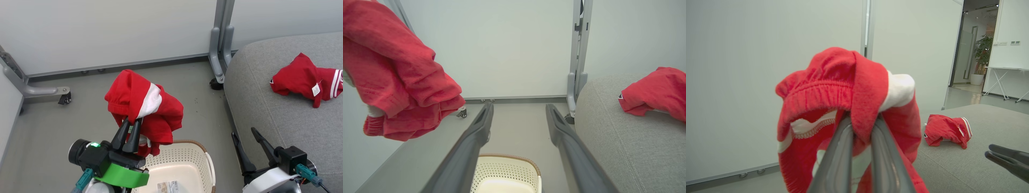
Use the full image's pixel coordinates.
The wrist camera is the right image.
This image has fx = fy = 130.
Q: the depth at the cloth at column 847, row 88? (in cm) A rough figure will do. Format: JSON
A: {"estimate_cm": 8}
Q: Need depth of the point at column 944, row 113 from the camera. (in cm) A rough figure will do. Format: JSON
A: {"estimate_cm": 82}
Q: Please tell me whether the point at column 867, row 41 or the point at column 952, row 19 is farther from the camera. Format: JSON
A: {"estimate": "point at column 952, row 19"}
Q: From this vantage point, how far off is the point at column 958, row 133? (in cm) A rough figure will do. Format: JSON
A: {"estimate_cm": 47}
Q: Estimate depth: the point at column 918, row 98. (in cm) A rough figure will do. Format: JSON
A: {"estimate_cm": 117}
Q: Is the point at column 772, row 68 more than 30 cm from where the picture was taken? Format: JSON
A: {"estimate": true}
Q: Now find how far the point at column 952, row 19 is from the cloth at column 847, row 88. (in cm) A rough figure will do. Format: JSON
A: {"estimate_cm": 154}
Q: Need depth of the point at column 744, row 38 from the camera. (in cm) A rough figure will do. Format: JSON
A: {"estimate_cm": 54}
